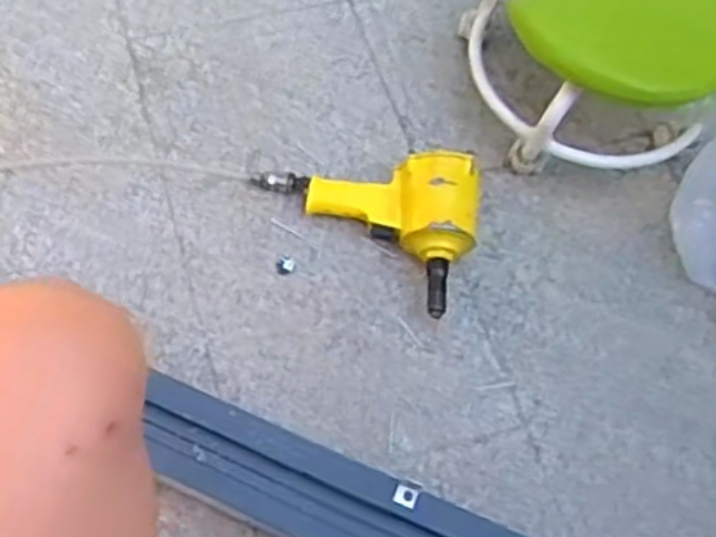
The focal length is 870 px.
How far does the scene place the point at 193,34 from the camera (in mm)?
1118

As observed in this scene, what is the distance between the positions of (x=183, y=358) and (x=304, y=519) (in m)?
0.228

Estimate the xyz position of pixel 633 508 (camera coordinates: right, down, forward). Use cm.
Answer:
(27.6, 24.4, 93.2)

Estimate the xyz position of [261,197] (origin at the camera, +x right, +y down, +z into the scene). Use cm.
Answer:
(-11.4, -8.3, 101.1)

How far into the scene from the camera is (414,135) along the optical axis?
1.096 m

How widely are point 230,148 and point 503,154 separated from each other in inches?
13.23

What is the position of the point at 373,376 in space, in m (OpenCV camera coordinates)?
(0.014, 0.115, 0.937)

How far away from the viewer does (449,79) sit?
113.4cm

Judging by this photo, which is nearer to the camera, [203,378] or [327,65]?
[203,378]

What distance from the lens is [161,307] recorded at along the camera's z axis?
93.3cm

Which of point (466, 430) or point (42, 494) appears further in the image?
point (466, 430)

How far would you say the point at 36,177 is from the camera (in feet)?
3.205

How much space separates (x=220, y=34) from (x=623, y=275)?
22.85 inches

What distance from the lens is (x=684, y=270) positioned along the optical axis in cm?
107.3

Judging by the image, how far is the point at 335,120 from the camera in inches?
42.71

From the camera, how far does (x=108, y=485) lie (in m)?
0.376

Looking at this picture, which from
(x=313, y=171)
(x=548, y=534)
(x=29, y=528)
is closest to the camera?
(x=29, y=528)

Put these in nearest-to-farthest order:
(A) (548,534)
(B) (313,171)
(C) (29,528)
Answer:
(C) (29,528) → (A) (548,534) → (B) (313,171)

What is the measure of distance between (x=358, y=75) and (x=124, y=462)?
2.682ft

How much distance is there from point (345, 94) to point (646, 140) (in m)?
0.379

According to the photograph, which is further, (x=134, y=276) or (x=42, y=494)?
(x=134, y=276)

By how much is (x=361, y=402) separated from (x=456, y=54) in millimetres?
492

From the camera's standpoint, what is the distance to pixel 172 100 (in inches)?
41.88
